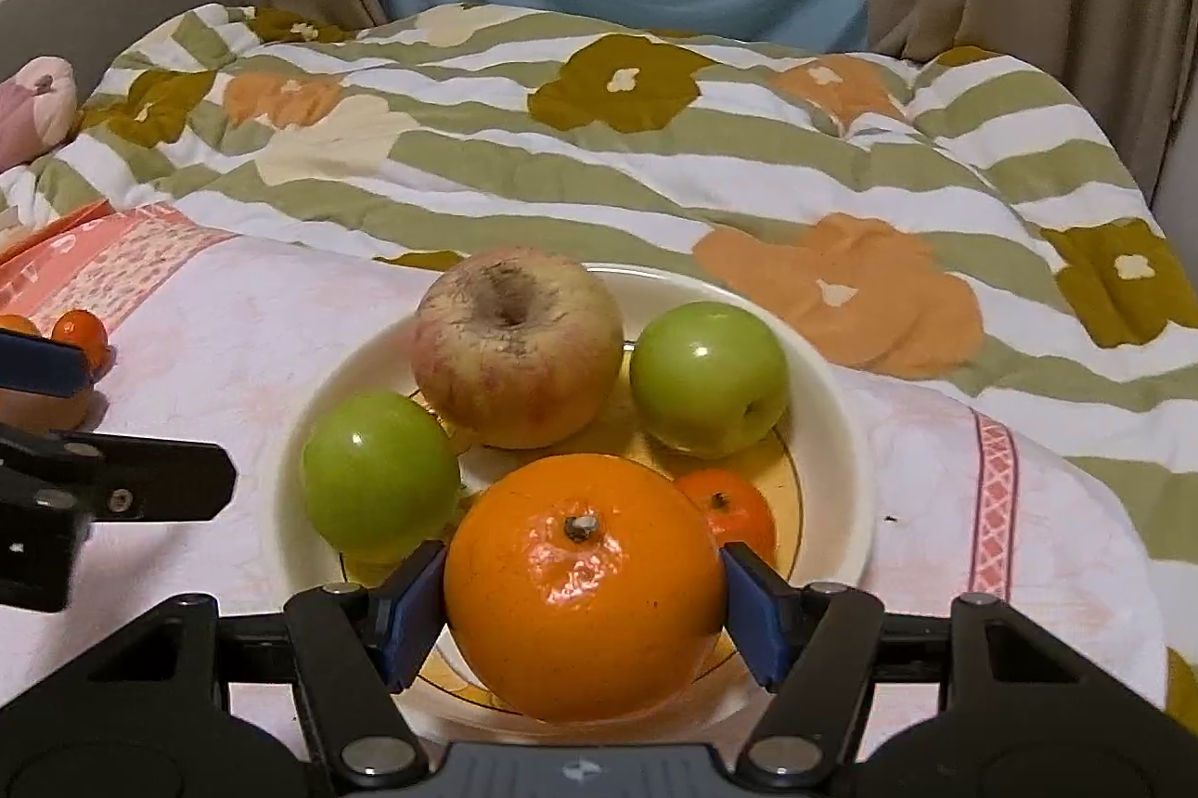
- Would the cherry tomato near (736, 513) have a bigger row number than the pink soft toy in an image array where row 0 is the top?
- Yes
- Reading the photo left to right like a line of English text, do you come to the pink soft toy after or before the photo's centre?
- Before
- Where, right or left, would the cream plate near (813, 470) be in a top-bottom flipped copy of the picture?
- Right
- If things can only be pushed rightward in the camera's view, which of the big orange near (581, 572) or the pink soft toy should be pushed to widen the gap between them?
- The big orange
